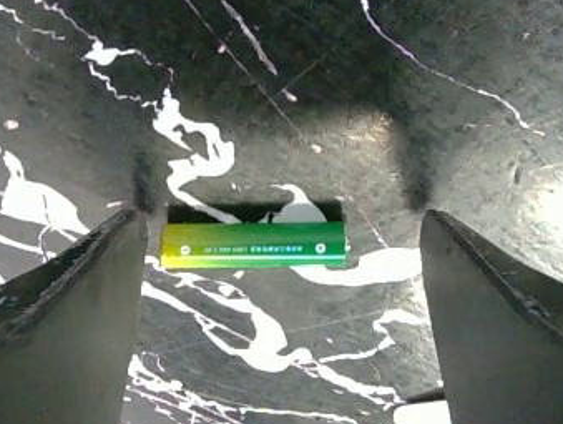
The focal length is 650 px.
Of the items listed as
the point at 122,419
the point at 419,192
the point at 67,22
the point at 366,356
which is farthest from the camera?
the point at 122,419

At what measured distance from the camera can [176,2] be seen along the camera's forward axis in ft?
0.397

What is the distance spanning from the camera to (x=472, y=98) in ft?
0.440

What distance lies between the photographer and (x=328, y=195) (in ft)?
0.500

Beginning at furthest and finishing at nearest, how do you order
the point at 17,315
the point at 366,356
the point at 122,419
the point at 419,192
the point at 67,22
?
the point at 122,419 > the point at 366,356 > the point at 419,192 > the point at 67,22 > the point at 17,315

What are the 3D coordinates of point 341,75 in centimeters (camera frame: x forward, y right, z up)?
(13.1, 1.2, 2.8)

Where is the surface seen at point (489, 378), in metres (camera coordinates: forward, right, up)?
(0.104, 0.033, -0.026)

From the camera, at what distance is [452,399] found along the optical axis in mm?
127

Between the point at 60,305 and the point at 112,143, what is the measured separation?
0.180 ft

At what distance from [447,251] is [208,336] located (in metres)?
0.084

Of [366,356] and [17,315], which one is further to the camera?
[366,356]

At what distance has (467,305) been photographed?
11.4 cm

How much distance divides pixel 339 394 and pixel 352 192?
0.081 metres

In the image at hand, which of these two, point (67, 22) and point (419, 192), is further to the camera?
point (419, 192)

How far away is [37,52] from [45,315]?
0.062 meters

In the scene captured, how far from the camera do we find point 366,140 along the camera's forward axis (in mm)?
141

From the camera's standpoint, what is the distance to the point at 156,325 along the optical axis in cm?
18.4

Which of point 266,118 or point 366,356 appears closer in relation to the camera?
point 266,118

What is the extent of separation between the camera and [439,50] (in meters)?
0.127

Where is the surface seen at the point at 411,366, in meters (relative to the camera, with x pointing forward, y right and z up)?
(0.195, 0.038, -0.045)

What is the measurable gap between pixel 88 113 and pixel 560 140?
10.3cm

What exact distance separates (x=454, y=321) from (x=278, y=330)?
0.070 metres

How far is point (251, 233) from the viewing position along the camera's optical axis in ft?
0.501
